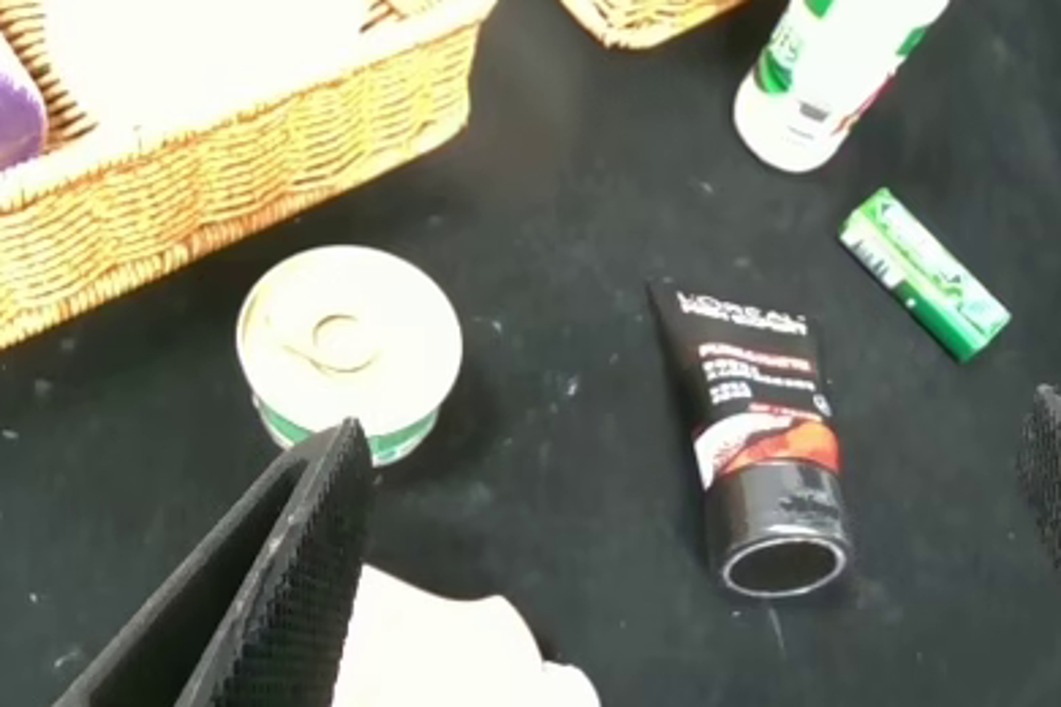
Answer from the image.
If the camera pans steadily, which direction, left or right, keeps the bottle at (855, 20) in view the longest?
A: left
B: right
Answer:
B
Say the bottle at (855, 20) is blown rightward. Does it drift toward the middle or the edge of the image?
A: the edge
B: the middle
Answer:
A
If you rotated this photo by 180 degrees, would the bottle at (855, 20) be the higher of the two, compared with the tube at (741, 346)?
A: yes
B: no
Answer:
B
